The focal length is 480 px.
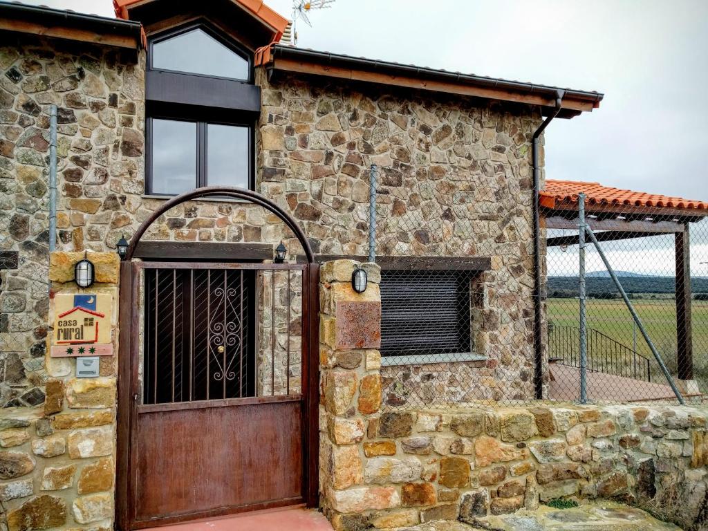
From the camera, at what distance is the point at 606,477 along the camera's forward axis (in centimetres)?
426

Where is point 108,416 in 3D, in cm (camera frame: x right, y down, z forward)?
(-160, 98, 314)

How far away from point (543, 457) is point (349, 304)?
214 cm

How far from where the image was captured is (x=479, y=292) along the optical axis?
729cm

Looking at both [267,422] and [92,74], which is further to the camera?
[92,74]

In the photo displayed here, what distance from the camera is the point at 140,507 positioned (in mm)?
3375

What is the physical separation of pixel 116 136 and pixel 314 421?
4396mm

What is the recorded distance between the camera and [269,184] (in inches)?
247

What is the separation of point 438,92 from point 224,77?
10.0ft

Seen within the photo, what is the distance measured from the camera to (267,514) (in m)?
3.62

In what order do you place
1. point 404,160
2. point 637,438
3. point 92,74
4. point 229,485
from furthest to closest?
point 404,160 > point 92,74 > point 637,438 > point 229,485

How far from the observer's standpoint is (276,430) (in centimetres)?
372

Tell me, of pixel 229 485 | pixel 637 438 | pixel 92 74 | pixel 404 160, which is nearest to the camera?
pixel 229 485

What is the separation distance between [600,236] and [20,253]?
9.08 meters

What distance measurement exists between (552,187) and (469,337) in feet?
10.7

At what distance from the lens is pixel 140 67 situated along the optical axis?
6.04 meters

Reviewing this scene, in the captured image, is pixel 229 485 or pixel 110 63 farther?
pixel 110 63

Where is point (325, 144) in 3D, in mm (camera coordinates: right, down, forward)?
(-389, -1646, 6551)

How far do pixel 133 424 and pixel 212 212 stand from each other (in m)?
3.37

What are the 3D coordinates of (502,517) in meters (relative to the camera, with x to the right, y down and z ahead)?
(1.20, 2.02, 3.88)

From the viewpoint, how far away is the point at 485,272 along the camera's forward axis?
287 inches

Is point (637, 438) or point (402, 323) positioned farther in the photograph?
point (402, 323)

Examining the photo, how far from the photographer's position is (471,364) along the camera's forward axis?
7.12 metres
